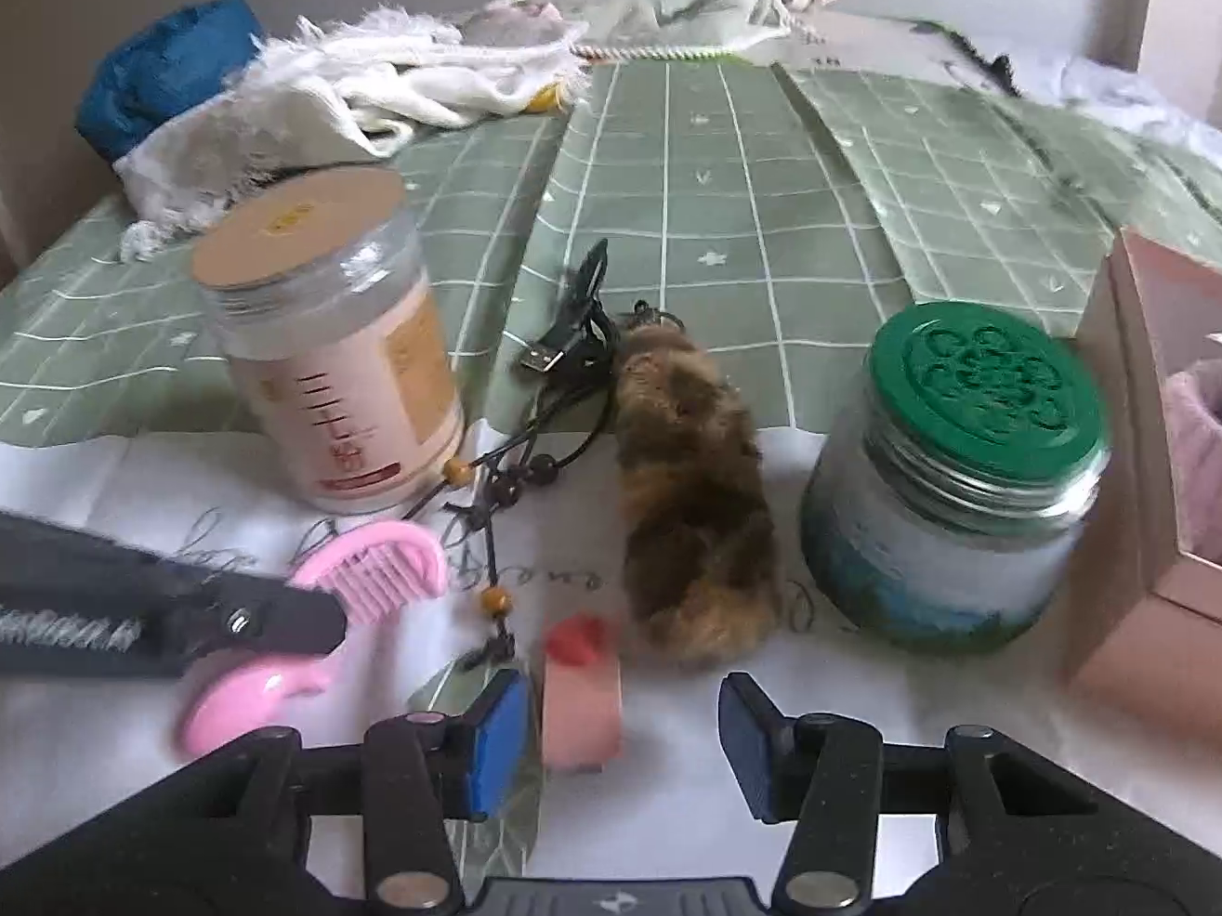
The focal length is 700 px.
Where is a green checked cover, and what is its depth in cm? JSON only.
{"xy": [746, 175], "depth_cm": 37.5}
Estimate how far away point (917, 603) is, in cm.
16.4
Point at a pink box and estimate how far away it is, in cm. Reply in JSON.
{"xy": [1204, 529], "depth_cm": 17.2}
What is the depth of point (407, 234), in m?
0.185
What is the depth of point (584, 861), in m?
0.154
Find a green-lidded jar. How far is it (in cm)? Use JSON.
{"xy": [963, 472], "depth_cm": 13.9}
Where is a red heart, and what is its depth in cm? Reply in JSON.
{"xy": [579, 697], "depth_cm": 17.4}
